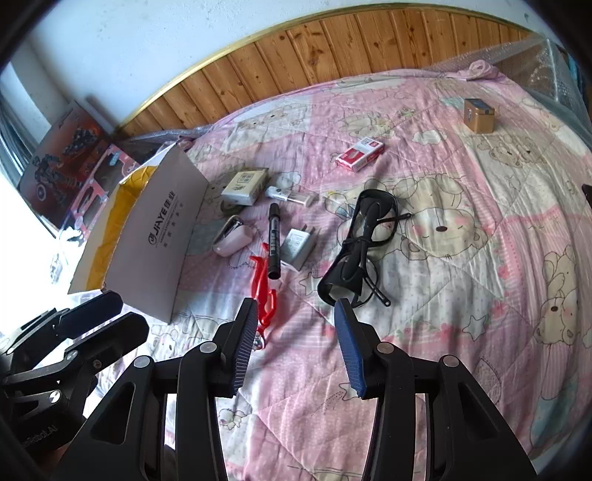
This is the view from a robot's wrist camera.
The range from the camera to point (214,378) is 6.6 centimeters.
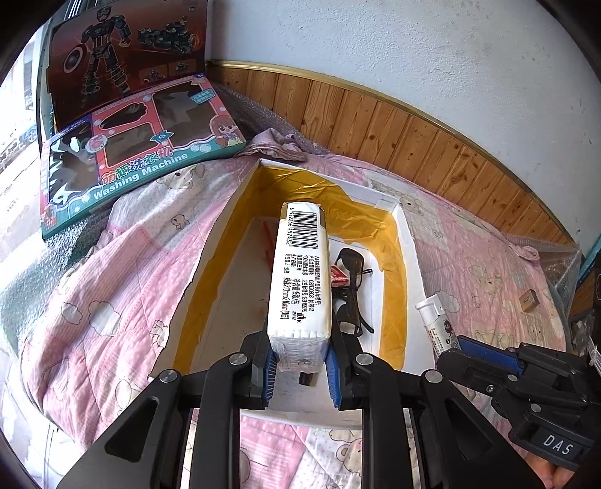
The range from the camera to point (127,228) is 31.7 centimeters.
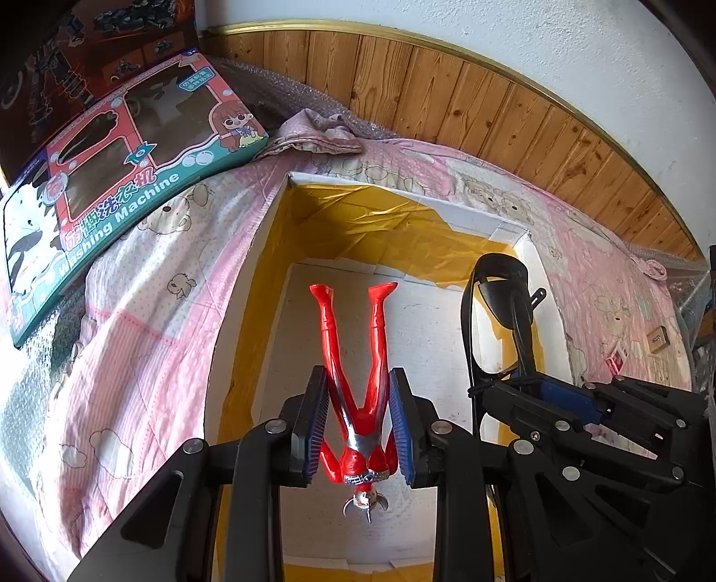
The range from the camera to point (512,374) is 12.8 centimeters.
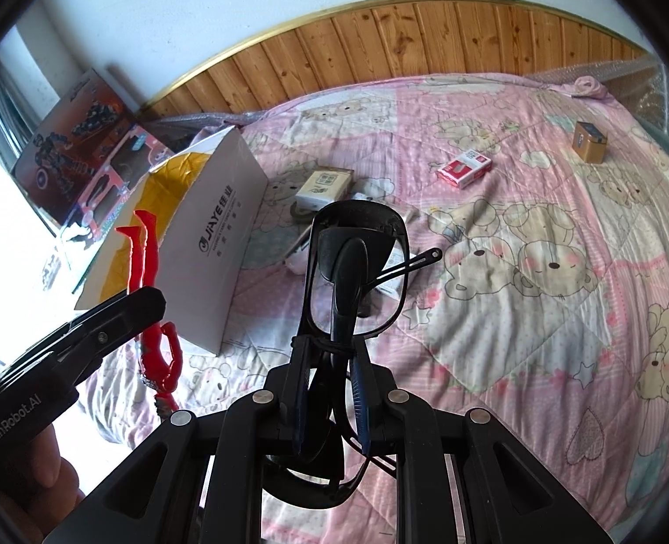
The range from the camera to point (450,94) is 44.5 centimeters.
